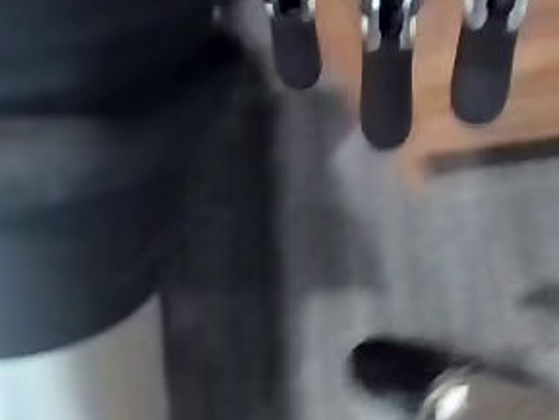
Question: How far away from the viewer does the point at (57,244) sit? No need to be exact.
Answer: 3in.

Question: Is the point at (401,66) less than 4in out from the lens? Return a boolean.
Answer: False

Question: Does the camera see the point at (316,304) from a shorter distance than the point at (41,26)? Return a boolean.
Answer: False

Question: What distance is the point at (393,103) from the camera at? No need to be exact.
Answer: 7in.

